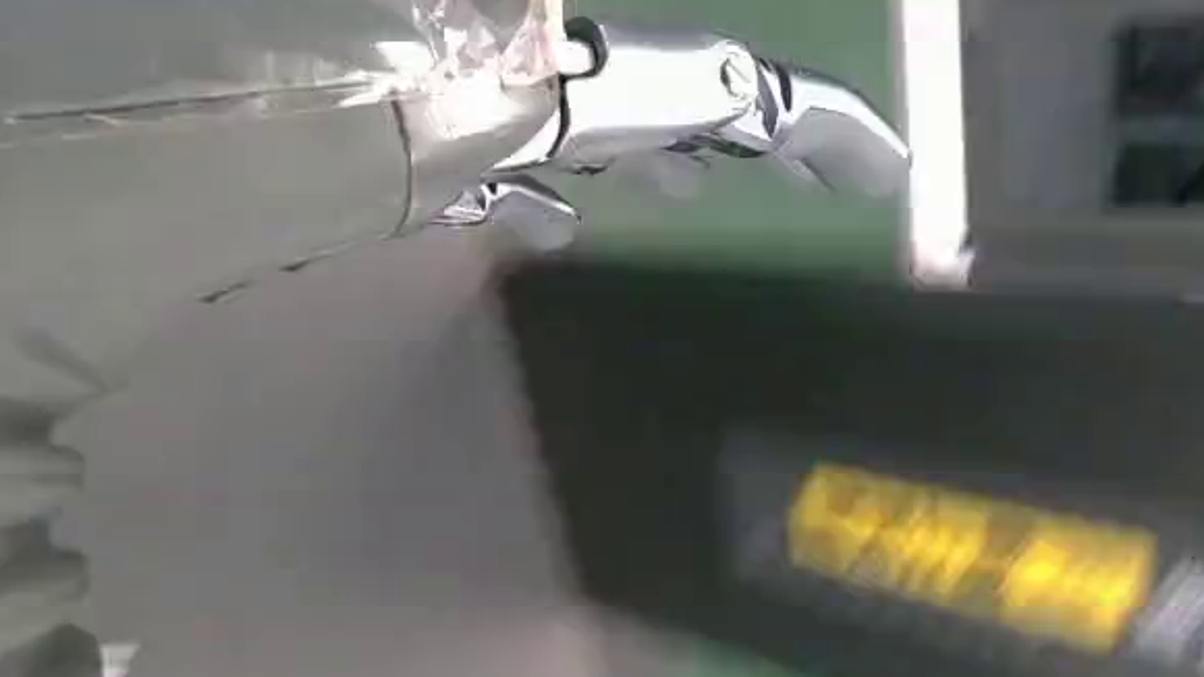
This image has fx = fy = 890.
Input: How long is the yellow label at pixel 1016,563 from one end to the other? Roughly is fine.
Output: 99 millimeters, roughly.
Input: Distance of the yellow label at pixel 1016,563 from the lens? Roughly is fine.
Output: The depth is 231 millimeters.
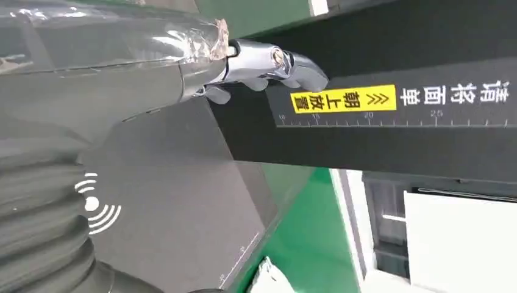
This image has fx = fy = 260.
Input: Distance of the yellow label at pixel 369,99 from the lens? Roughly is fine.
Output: The depth is 215 millimeters.
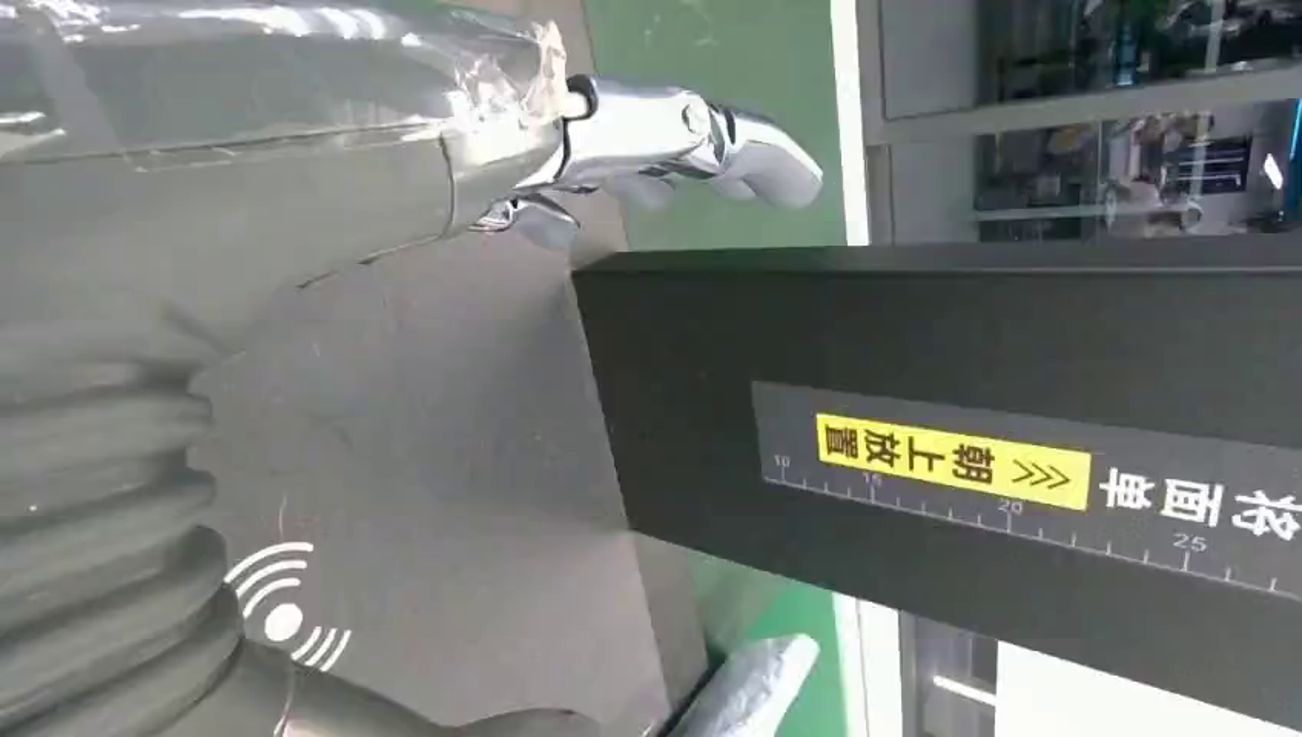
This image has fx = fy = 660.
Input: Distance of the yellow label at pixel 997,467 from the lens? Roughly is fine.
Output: The depth is 225 millimeters.
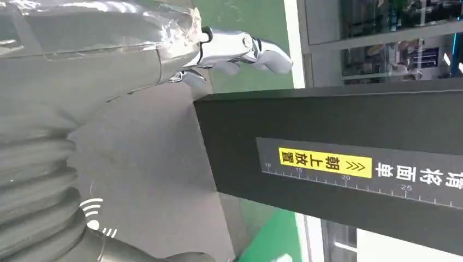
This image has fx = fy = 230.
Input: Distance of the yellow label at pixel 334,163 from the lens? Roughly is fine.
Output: The depth is 233 millimeters.
